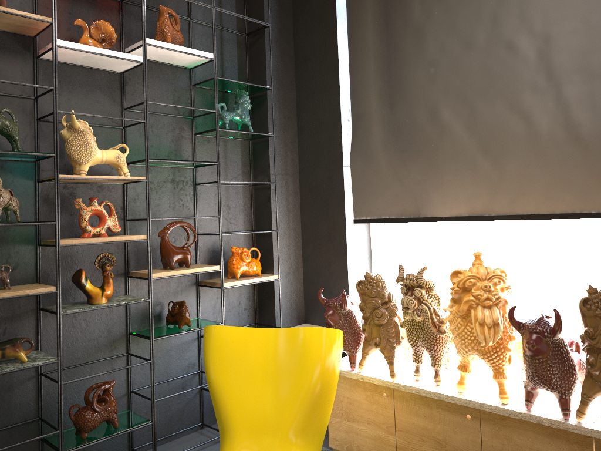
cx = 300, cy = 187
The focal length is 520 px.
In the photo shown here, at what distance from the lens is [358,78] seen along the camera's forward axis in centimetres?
357

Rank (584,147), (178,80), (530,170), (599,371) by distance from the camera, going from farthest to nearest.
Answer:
(178,80), (530,170), (584,147), (599,371)

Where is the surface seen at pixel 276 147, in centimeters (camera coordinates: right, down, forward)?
(-18, -30, 380)

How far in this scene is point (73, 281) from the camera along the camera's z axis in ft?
9.06

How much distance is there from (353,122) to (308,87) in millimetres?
518

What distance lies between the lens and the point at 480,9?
295cm

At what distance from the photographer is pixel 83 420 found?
2.66 metres

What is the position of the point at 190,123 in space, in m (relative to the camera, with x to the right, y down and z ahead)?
(-0.74, -0.43, 3.49)

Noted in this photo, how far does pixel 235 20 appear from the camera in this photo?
383 centimetres

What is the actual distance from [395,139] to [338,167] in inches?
19.9

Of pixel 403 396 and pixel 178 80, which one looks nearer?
pixel 403 396

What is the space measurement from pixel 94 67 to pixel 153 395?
1.90 meters

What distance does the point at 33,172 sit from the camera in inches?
109

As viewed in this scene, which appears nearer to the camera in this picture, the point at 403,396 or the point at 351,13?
the point at 403,396

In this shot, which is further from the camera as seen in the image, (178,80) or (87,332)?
(178,80)

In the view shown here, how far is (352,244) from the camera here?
12.0 ft

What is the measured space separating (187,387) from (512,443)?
200cm

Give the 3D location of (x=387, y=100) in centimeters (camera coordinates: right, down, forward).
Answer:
(57, -58, 341)

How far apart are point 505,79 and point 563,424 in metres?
1.73

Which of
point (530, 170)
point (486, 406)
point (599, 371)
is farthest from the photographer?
point (530, 170)

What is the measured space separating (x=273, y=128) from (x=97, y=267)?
1.51 meters

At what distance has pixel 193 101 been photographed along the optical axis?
138 inches

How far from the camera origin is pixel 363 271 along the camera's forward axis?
373cm
